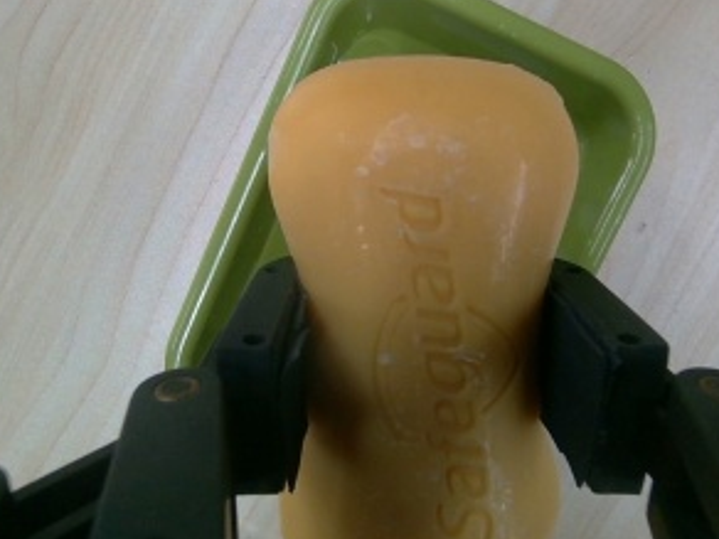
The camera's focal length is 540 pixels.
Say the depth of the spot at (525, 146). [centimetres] The spot at (525, 146) has a depth from the camera of 7.8 centimeters.
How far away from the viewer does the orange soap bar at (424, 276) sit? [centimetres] From where the picture was taken, the orange soap bar at (424, 276) is about 7.8 centimeters away.
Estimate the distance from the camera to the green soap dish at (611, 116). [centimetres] The green soap dish at (611, 116) appears at a camera distance of 13.5 centimeters.
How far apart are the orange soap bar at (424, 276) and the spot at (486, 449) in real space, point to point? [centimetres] In the real scene, the orange soap bar at (424, 276) and the spot at (486, 449) are separated by 2.9 centimeters, point to point.
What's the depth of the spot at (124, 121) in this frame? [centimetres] The distance from the camera to the spot at (124, 121) comes out to 16.0 centimeters.
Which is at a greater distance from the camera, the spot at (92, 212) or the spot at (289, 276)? In terms of distance to the camera, between the spot at (92, 212) and the spot at (289, 276) the larger belongs to the spot at (92, 212).
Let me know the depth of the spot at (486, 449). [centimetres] The spot at (486, 449) sits 8.2 centimeters from the camera.
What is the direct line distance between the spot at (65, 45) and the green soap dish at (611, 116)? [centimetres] In the real scene, the spot at (65, 45) and the green soap dish at (611, 116) are separated by 15.5 centimeters, point to point.
